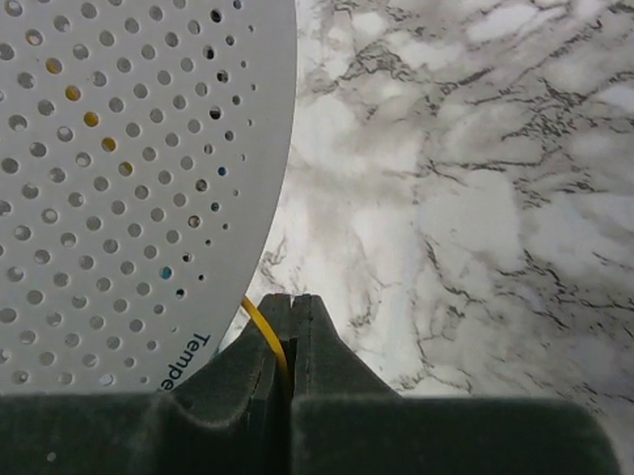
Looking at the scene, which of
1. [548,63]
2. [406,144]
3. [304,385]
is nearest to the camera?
[304,385]

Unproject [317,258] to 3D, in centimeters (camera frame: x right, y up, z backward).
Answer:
(0.0, -1.0, -24.3)

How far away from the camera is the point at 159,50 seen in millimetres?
90

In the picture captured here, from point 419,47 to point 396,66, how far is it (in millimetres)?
13

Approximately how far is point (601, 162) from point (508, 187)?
0.092 ft

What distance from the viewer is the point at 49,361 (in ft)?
0.307

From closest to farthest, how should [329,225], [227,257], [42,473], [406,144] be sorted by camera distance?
1. [42,473]
2. [227,257]
3. [406,144]
4. [329,225]

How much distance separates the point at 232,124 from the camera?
98 mm

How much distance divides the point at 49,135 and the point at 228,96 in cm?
3.2

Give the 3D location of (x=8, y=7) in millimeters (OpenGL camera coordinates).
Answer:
(-48, 36, -80)

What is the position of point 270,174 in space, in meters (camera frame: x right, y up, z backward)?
(-0.009, 0.013, -0.103)

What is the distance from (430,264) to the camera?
0.583 feet

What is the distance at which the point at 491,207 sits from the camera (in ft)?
0.507

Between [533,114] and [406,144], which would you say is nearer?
[533,114]

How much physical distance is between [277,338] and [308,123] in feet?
0.526

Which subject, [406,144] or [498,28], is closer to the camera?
[498,28]

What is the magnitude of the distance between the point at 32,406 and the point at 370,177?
181 mm

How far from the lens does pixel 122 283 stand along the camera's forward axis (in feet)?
0.314

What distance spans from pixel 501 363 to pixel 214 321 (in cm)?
9.2

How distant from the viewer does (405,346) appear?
19.0cm

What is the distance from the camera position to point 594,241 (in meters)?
0.128

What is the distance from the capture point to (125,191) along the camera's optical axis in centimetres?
9.3
